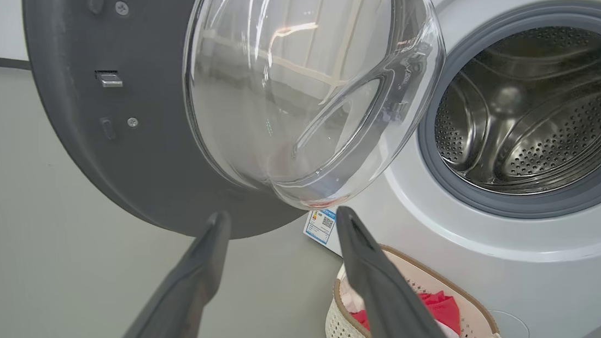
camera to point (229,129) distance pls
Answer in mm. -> 214 millimetres
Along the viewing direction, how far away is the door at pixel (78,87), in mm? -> 138 millimetres
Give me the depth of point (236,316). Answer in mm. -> 510 millimetres
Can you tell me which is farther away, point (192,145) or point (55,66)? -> Point (192,145)
